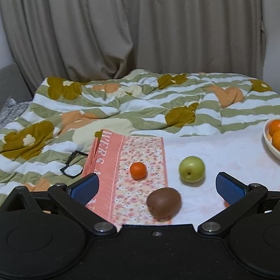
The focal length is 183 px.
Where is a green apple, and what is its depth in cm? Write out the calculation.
Location: (192, 168)
Edge pixels: (192, 155), (192, 183)
Size in the image = 183 − 155 = 28 px
True size ≈ 5.4 cm
Distance = focal length × true size / size in the image = 183 × 5.4 / 28 = 35.3 cm
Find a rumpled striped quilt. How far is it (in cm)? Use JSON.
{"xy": [133, 102], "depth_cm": 99.0}
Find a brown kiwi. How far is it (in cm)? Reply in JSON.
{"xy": [164, 203], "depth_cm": 29.4}
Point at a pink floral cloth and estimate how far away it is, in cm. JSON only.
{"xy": [143, 148], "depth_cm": 46.2}
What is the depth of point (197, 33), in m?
1.26
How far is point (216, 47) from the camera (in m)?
1.35
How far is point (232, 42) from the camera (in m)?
1.34
